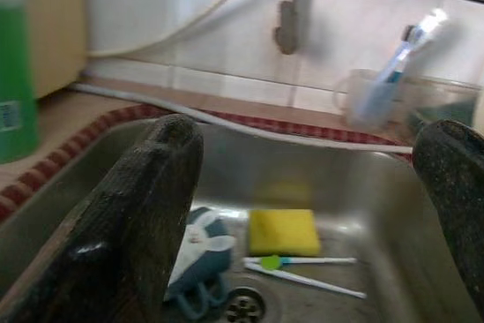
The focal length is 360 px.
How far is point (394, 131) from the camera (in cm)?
50.3
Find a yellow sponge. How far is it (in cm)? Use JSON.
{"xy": [283, 232], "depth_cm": 48.2}
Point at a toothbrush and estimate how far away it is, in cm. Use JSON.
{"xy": [288, 276], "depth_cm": 44.0}
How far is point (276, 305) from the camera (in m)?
0.410
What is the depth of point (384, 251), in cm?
47.5
